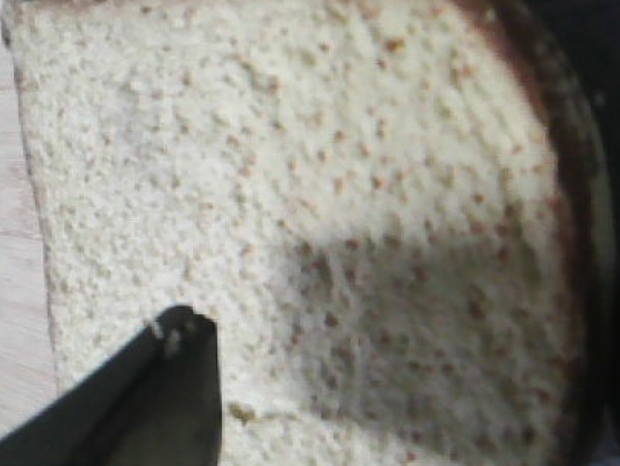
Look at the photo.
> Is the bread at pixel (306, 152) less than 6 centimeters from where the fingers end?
yes
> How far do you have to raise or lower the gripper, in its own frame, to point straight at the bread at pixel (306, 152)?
2.5 centimeters up
